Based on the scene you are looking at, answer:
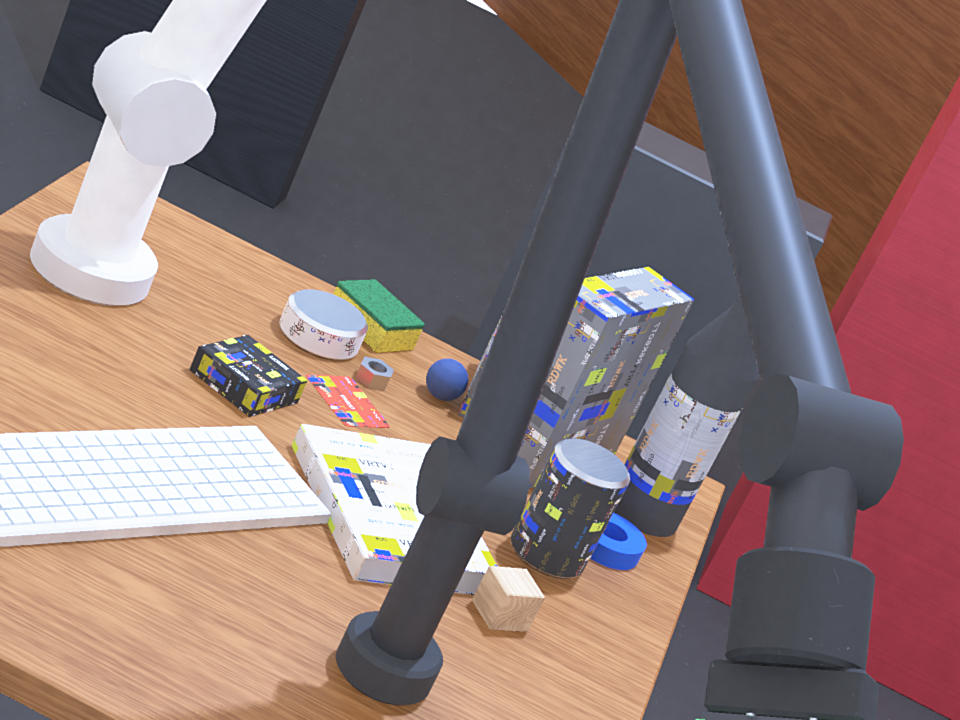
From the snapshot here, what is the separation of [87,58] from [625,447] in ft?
8.900

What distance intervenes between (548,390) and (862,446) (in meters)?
0.885

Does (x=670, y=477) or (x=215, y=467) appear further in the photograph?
(x=670, y=477)

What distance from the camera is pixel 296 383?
6.561ft

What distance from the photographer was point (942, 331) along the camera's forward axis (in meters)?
3.661

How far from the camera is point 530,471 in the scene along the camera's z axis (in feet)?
6.722

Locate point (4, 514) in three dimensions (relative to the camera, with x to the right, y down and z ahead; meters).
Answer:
(-0.367, 0.119, 1.649)

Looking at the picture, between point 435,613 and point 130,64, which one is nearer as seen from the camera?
point 435,613

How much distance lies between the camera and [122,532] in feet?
5.609

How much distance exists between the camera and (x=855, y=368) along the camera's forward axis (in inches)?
146.53

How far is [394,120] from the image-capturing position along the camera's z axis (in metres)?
5.428

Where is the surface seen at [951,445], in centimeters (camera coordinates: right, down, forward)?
(82.3, 14.9, 372.7)

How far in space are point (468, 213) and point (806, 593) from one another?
4.011m

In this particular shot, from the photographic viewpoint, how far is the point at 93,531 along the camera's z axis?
1.689 m

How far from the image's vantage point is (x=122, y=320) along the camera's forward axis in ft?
6.653

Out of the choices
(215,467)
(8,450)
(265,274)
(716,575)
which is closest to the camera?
(8,450)

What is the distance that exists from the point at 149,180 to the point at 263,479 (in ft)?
1.106
